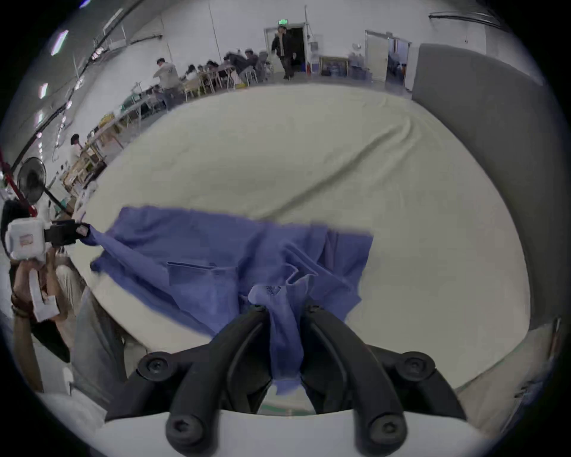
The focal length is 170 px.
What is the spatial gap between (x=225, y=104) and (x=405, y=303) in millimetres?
1077

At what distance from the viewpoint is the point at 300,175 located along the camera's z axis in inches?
12.45

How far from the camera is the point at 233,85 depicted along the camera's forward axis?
3509 mm

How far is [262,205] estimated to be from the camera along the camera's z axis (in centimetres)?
28.0

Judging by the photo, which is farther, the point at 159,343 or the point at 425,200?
the point at 425,200

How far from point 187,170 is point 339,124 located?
1.517ft

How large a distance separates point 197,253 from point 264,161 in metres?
0.240

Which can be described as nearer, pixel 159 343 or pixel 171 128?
pixel 159 343

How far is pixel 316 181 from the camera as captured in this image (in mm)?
303

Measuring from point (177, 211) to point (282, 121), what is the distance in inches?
16.57

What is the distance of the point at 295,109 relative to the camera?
545 millimetres

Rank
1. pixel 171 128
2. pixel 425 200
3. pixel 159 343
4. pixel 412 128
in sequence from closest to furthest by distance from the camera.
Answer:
pixel 159 343, pixel 425 200, pixel 412 128, pixel 171 128

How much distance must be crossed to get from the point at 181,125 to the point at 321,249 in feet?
3.036

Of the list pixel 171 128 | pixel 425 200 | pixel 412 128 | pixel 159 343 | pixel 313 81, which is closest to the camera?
pixel 159 343

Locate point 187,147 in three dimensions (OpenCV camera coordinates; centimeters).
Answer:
(-32.7, -27.3, 46.4)

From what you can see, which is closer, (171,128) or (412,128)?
(412,128)

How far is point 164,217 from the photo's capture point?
0.285 meters

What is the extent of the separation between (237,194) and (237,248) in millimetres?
117

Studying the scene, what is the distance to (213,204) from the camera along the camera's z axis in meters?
0.296

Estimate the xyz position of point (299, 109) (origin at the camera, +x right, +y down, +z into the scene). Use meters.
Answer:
(0.054, -0.456, 0.541)

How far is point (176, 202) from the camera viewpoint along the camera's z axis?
0.315 meters

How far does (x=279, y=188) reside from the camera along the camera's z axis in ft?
0.987

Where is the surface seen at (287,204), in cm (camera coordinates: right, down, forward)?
(0.3, -4.0, 27.7)
